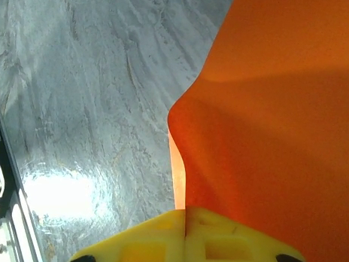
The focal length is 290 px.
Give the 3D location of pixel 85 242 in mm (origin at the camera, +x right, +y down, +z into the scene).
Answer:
(-61, 76, 207)

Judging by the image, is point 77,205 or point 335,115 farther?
point 77,205

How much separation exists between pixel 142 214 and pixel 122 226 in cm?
2.2

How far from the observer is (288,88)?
0.101 meters

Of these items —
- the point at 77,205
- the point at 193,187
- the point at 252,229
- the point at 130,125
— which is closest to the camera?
the point at 252,229

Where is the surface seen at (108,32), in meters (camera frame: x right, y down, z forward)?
(-0.045, -0.069, 0.200)

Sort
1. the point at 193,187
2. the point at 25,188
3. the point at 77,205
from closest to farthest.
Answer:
the point at 193,187 → the point at 77,205 → the point at 25,188

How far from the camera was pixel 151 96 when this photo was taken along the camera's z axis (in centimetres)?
16.2

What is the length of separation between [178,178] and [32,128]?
216mm

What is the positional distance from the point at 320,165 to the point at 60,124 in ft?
0.697

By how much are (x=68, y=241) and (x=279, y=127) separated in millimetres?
188

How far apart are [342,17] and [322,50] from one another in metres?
0.012

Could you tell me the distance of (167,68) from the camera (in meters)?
0.154

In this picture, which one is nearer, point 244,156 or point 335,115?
point 335,115

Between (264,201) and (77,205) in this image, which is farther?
(77,205)

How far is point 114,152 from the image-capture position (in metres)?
0.186

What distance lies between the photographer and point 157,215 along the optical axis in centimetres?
15.4

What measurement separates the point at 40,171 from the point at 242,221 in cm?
22.0

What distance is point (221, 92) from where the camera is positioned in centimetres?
12.2

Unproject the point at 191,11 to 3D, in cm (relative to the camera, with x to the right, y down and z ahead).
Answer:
(0.8, -6.0, 14.3)

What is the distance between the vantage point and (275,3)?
107 millimetres

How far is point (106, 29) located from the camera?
0.203m

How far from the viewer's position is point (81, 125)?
22.1 cm
